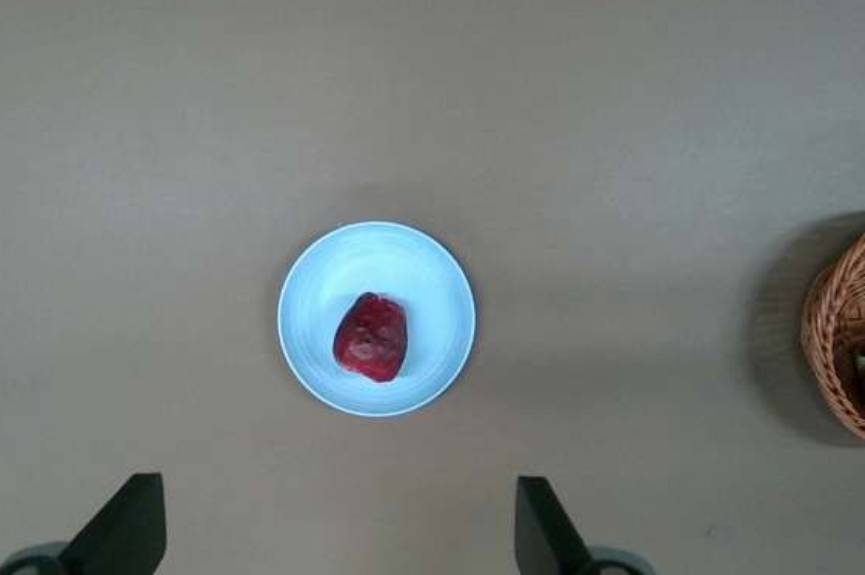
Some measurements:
Prompt: How wide must the gripper open to fit around the dark red apple? [m] Round it.
Response: Approx. 0.07 m

Prompt: I'd like the distance from the camera to the oval woven basket. [m] Round it.
Response: Approx. 0.59 m

Prompt: How long would a straight line from the light blue plate near (434, 295) to the dark red apple near (373, 335) be? [m] Round it.
Response: Approx. 0.10 m

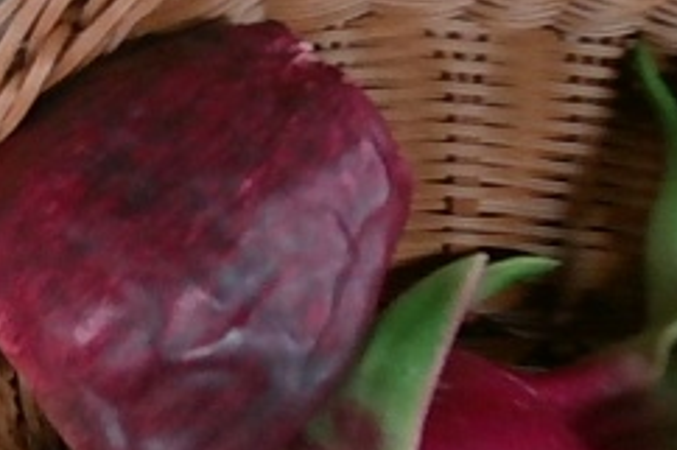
Prompt: How wide must the gripper open to fit around the apple? [m] Round it.
Response: Approx. 0.07 m

Prompt: I'd like the distance from the camera to the apple. [m] Round it.
Response: Approx. 0.17 m

